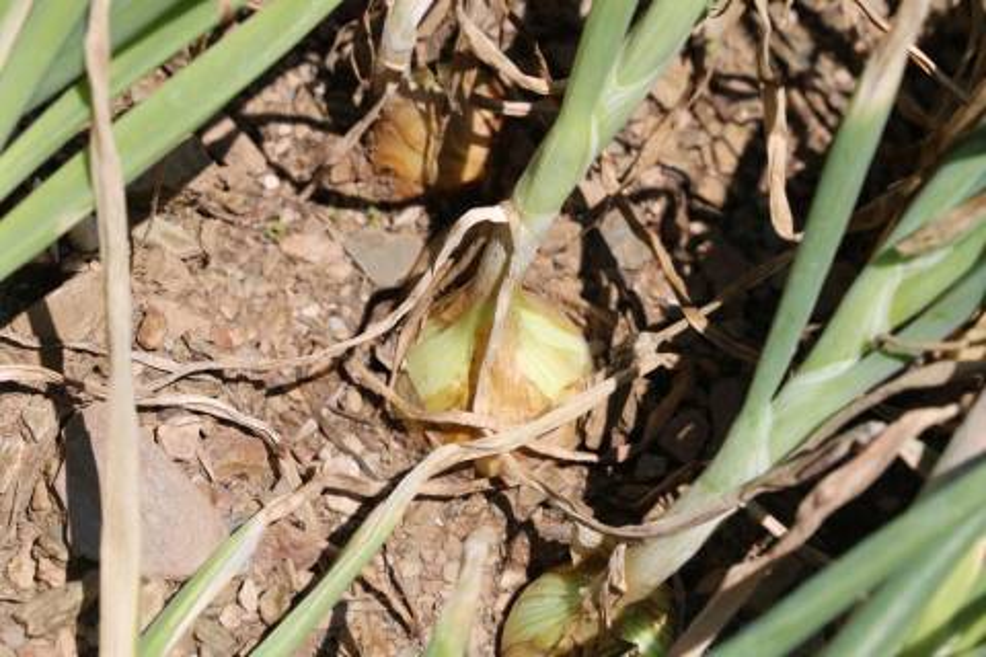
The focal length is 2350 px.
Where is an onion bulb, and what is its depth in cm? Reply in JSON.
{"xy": [514, 368], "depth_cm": 83.5}
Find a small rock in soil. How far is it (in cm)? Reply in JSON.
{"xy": [159, 501], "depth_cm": 80.6}
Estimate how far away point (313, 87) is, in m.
0.927
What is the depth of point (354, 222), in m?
0.910
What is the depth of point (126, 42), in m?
0.707
